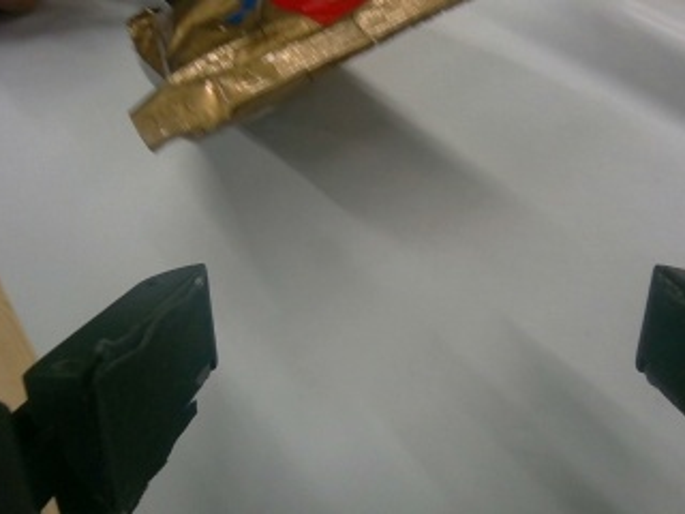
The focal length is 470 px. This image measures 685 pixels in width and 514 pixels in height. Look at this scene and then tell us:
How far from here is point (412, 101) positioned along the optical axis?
0.611ft

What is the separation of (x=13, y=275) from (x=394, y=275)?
14.7cm

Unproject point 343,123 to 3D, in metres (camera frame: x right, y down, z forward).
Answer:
(0.001, -0.054, 0.188)

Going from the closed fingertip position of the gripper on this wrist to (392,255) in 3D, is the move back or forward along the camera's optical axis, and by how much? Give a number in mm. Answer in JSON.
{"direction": "forward", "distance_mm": 44}

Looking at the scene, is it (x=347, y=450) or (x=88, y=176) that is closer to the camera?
(x=347, y=450)

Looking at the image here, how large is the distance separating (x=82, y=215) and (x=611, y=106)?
0.209 m

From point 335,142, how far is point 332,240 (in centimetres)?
4.5

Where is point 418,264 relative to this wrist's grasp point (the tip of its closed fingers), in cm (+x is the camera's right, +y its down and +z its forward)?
(0.6, -0.4, 4.0)

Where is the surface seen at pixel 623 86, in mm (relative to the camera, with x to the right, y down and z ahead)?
(106, -64, 166)

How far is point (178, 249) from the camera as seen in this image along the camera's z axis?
0.177 meters

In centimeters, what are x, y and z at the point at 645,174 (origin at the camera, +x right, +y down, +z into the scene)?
(10.2, -2.8, 14.7)

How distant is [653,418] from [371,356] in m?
0.078

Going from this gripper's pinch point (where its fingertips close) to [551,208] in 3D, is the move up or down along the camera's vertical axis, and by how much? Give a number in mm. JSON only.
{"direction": "up", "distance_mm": 22}

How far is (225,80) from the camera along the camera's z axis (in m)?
0.112

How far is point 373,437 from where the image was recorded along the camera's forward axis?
0.129m

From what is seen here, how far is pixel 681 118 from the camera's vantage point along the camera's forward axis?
154 mm

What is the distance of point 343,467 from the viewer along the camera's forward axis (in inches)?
5.02

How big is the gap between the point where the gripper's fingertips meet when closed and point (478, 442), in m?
0.048

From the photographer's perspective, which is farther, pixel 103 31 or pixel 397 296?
pixel 103 31

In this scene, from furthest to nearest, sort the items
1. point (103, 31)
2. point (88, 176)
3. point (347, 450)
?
point (103, 31) → point (88, 176) → point (347, 450)

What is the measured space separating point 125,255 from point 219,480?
0.299 feet

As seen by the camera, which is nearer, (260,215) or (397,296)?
(397,296)

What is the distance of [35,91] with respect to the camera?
0.803 ft

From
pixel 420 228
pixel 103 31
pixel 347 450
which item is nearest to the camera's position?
pixel 347 450

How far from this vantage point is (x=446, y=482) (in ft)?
0.391

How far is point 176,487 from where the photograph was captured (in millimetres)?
136

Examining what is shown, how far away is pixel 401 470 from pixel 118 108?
0.657ft
